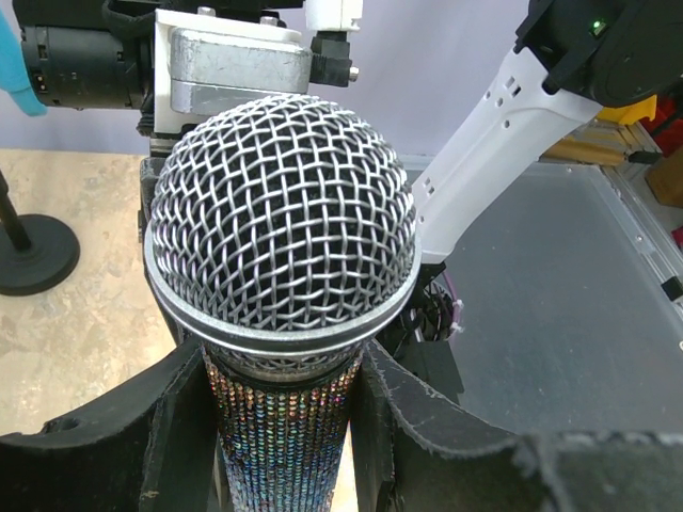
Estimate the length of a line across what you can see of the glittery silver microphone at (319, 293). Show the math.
True size: about 4.1 cm
Edge pixels: (202, 338), (418, 257)
Size in pixels = sqrt((418 - 202)^2 + (338 - 257)^2) = 231 px
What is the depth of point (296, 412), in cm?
10.0
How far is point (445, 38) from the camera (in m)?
0.605
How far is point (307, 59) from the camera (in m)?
0.139
